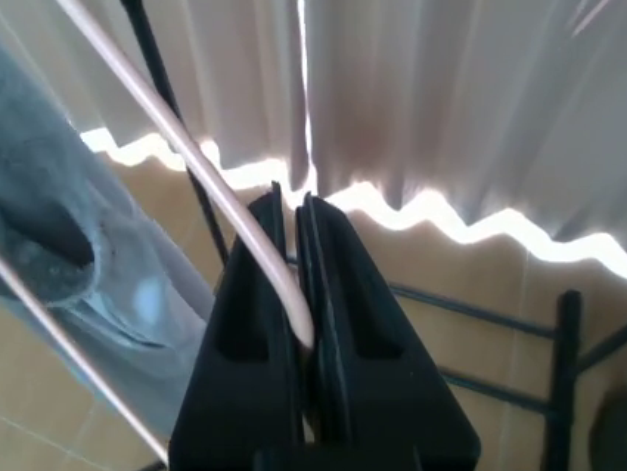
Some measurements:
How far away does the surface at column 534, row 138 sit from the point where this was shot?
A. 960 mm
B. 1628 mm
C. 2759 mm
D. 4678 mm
A.

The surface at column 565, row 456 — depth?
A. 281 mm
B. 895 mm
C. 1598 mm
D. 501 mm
B.

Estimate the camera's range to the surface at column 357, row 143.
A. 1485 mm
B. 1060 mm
B.

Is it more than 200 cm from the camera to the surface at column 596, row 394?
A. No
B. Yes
A.

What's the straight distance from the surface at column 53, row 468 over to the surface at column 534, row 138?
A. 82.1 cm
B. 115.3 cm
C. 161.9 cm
B.

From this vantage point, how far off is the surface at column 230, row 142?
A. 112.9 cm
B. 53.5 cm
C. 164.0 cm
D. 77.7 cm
A.

